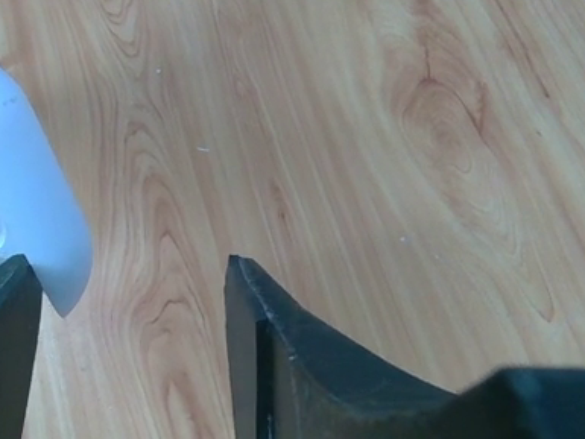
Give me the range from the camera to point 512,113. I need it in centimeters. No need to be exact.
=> 41
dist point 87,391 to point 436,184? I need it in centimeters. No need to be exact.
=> 23
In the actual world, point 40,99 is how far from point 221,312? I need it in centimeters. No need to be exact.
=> 18
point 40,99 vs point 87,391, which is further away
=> point 40,99
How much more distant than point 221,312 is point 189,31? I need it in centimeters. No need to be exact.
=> 6
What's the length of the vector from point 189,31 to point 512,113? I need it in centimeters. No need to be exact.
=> 20
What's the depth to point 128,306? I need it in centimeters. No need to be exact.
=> 36
